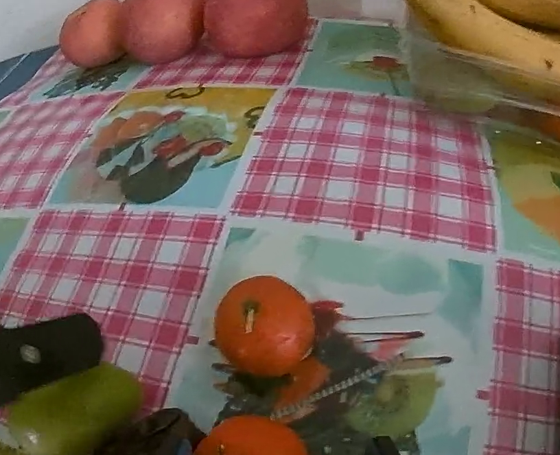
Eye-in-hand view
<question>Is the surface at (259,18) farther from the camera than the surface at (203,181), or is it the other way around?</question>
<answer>the surface at (259,18)</answer>
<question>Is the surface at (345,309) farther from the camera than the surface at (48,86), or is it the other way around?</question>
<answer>the surface at (48,86)</answer>
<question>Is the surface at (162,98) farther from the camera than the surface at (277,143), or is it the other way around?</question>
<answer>the surface at (162,98)</answer>
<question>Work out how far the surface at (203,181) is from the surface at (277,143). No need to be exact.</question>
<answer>2 inches</answer>
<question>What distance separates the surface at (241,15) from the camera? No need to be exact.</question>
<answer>11 inches</answer>
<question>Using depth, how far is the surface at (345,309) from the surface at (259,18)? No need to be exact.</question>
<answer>9 inches</answer>
